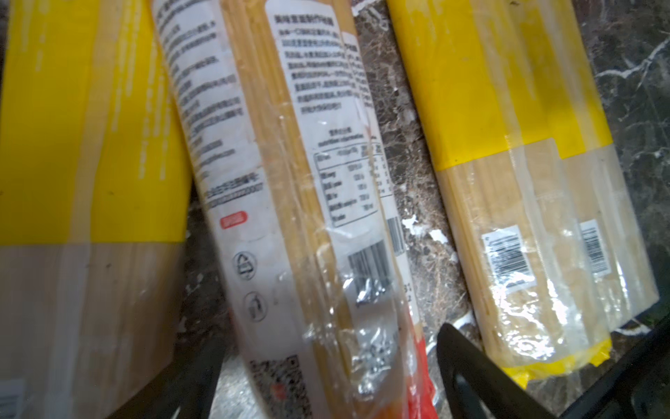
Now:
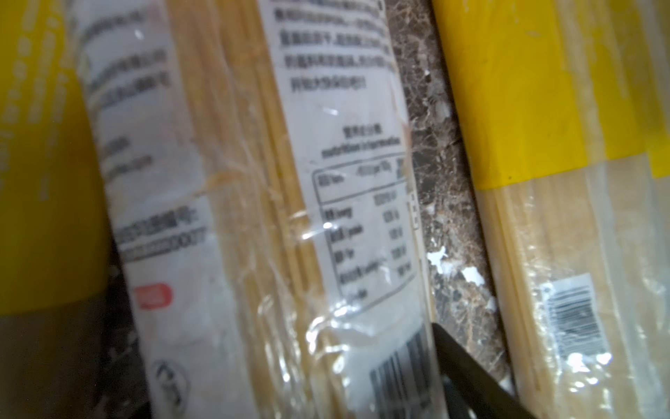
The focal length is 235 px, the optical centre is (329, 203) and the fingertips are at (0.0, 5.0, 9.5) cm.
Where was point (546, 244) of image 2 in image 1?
[485, 206]
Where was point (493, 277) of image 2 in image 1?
[453, 236]
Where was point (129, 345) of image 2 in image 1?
[198, 282]
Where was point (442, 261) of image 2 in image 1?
[414, 225]
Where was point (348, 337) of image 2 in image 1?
[335, 237]
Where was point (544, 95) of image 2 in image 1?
[476, 101]
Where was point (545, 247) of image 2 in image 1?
[485, 208]
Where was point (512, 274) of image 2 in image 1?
[463, 230]
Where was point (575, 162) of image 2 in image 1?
[501, 147]
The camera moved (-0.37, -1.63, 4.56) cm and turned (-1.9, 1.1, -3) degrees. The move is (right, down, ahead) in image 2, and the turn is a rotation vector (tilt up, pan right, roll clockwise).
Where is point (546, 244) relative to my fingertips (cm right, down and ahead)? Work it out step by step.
In image 1: (485, 206)
Lens distortion: small
Corrected for the turn = (485, 206) rotated by (1.9, -1.1, 3) degrees = (478, 206)
Parallax in x = 478 − 546 = -68 px
Pixels from centre = 478 − 329 = 149 px
Depth = (focal length × move right − pixels from centre × move ahead) / parallax = (235 × (-0.37) − 149 × 4.56) / (-68) = (-86.95 − 679.44) / (-68) = -766.39 / (-68) = 11.3 cm
Right of the camera = (x − centre x) × depth / focal length = (546 − 329) × 11.3 / 235 = 10.4 cm
Down from the camera = (y − centre y) × depth / focal length = (244 − 203) × 11.3 / 235 = 2.0 cm
Offset = (right, down, depth) − fingertips = (10.4, 2.0, 11.3) − (0.0, 5.0, 9.5) = (10.4, -3.0, 1.8) cm
Is that point where the fingertips would close? no
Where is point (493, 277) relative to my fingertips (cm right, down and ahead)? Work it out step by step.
In image 1: (453, 236)
Lens distortion: small
Corrected for the turn = (453, 236) rotated by (1.9, -1.1, 3) degrees = (445, 234)
Parallax in x = 445 − 493 = -48 px
Pixels from centre = 445 − 329 = 116 px
Depth = (focal length × move right − pixels from centre × move ahead) / parallax = (235 × (-0.37) − 116 × 4.56) / (-48) = (-86.95 − 528.96) / (-48) = -615.91 / (-48) = 12.8 cm
Right of the camera ≈ 9.0 cm
Down from the camera ≈ 3.8 cm
Offset = (right, down, depth) − fingertips = (9.0, 3.8, 12.8) − (0.0, 5.0, 9.5) = (9.0, -1.2, 3.3) cm
Is that point where the fingertips would close? no
